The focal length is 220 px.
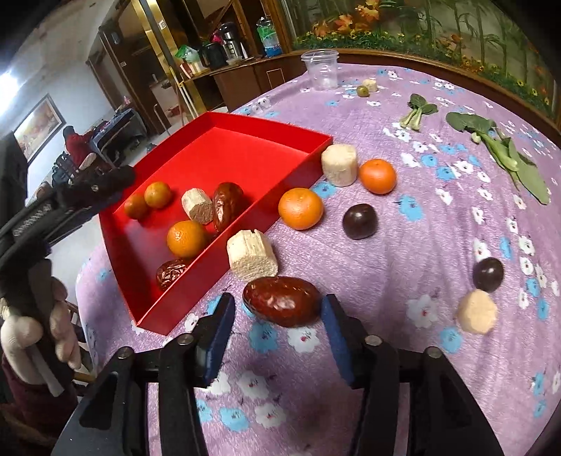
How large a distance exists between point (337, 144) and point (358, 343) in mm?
172

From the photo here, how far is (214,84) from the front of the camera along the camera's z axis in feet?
5.284

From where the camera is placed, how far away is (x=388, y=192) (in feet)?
0.569

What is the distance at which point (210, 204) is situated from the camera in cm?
18.7

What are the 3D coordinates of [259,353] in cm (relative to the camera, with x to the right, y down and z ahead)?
(-1.2, 7.3, 12.8)

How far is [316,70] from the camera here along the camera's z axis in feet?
1.064

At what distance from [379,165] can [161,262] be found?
0.720 ft

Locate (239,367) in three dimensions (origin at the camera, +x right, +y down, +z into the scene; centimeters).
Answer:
(-2.5, 8.3, 12.4)

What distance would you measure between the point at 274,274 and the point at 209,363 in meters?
0.093

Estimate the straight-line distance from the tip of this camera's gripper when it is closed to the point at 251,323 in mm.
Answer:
29

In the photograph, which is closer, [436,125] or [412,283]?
[412,283]

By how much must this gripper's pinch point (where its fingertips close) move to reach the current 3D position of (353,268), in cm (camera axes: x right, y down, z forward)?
(5.3, -1.7, 1.6)

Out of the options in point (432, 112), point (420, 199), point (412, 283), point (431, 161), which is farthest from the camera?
point (432, 112)

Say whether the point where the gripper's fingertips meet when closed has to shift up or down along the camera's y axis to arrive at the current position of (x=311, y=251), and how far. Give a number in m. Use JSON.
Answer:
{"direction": "up", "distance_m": 0.029}

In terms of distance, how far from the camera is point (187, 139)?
0.989ft

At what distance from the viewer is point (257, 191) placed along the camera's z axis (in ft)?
0.688

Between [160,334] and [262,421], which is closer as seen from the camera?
[262,421]

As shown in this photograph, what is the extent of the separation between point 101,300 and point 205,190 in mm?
186

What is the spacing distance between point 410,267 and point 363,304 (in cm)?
4.5

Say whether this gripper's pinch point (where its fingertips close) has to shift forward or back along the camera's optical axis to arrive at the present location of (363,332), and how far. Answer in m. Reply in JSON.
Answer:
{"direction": "back", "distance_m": 0.048}

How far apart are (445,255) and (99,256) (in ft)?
1.308

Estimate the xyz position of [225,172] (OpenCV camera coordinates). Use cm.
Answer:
(-6.0, -8.3, 24.0)

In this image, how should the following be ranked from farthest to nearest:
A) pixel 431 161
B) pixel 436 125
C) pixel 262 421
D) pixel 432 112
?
pixel 432 112 → pixel 436 125 → pixel 431 161 → pixel 262 421

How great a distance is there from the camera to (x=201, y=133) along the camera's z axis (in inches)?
12.30

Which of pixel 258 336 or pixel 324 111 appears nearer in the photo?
pixel 258 336

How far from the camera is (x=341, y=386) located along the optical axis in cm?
10.4

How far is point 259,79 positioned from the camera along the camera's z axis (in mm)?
1142
